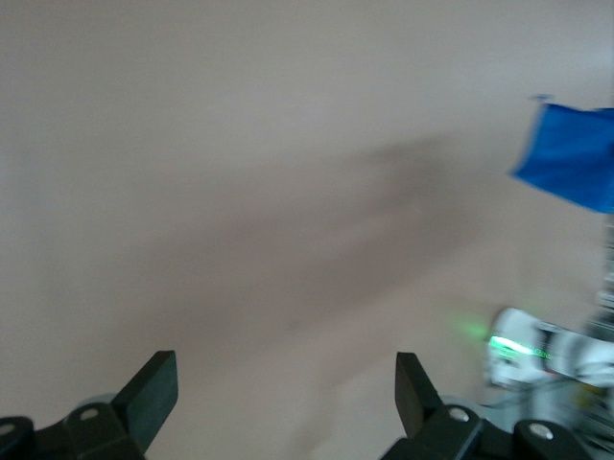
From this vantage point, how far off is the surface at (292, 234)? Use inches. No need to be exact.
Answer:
Somewhere near 23 inches.
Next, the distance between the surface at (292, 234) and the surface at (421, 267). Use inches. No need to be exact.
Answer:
Best guess: 13 inches.
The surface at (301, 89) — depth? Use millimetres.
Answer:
I'd say 560 millimetres.
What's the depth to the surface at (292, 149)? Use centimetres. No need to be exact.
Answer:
The depth is 57 centimetres.
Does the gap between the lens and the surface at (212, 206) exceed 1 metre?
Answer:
No.
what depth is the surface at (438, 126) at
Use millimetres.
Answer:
731 millimetres from the camera.
